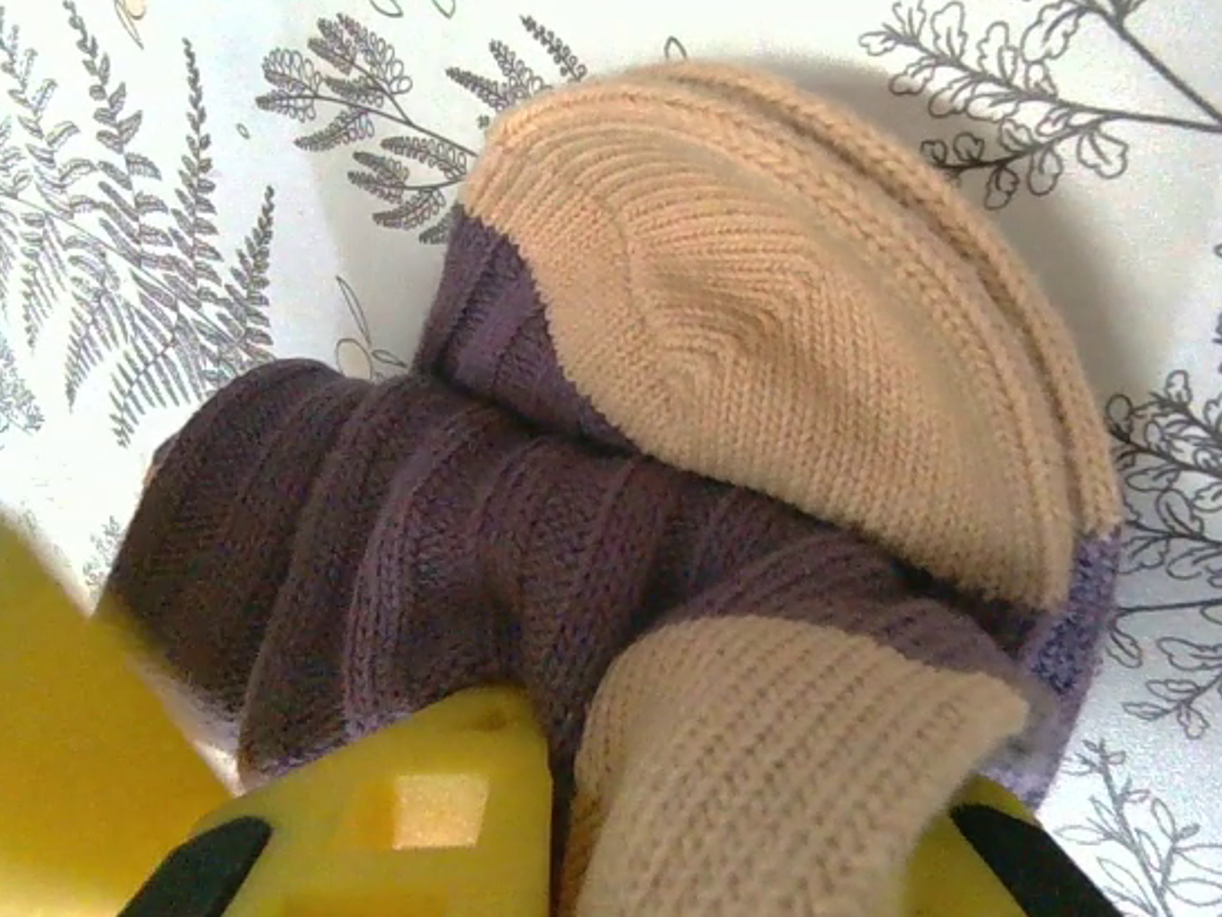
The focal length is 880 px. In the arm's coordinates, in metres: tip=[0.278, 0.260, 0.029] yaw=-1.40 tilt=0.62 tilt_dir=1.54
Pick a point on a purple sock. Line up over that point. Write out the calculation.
Purple sock: pixel (550, 516)
Going straight down, the gripper lands at: (712, 607)
Offset right in the image ≈ -0.006 m
Offset up in the image ≈ 0.021 m
Image right, in the arm's axes = (cos(yaw), sin(yaw)) = (cos(-1.40), sin(-1.40)) = (0.170, -0.985)
Image up, in the arm's axes = (-sin(yaw), cos(yaw)) = (0.985, 0.170)
Move = offset right · image right + offset up · image up = -0.006 · (0.170, -0.985) + 0.021 · (0.985, 0.170) = (0.020, 0.009) m
Target = tip + move = (0.278, 0.260) + (0.020, 0.009) = (0.298, 0.269) m
Length of the move = √(0.020² + 0.009²) = 0.022 m
Lined up already (within 0.02 m)? 0.022 ≥ 0.02, so no
